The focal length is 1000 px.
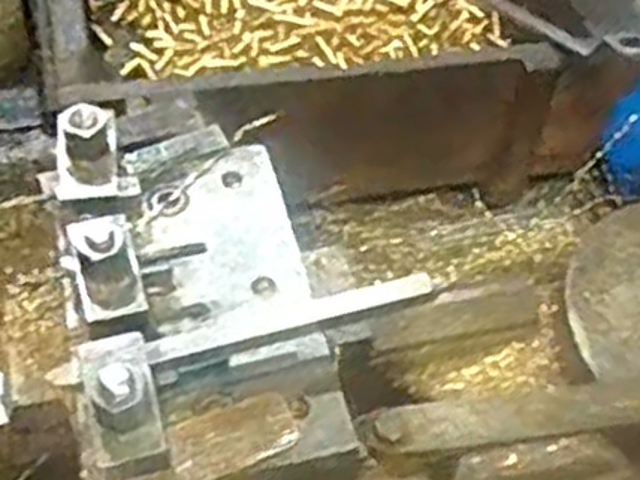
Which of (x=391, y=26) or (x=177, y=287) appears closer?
(x=177, y=287)

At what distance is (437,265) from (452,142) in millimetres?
92

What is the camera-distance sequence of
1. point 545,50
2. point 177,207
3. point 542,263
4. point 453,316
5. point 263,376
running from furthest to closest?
point 542,263 → point 545,50 → point 453,316 → point 177,207 → point 263,376

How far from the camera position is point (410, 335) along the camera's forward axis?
0.563m

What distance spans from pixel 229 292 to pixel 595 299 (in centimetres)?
21.0

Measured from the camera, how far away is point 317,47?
0.763m

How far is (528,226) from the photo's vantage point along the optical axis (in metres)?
0.766

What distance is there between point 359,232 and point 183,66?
19.4cm

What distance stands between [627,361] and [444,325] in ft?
0.335

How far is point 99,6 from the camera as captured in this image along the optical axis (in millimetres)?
835

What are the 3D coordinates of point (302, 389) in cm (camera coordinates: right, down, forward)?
(-0.7, 6.5, 43.6)

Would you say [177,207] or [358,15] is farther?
[358,15]

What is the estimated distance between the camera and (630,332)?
1.762 feet

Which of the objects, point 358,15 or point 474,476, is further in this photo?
point 358,15

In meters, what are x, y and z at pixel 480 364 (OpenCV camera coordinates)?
(0.091, 0.070, 0.566)

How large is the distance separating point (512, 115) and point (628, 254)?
0.568 feet

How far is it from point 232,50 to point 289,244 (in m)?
0.334

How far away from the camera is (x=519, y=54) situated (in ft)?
2.212

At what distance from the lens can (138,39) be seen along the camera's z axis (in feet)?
2.668

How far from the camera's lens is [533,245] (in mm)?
751

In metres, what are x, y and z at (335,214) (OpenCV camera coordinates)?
(0.012, -0.019, 0.755)

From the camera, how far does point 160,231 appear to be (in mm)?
488

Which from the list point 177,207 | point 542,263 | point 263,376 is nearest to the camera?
point 263,376
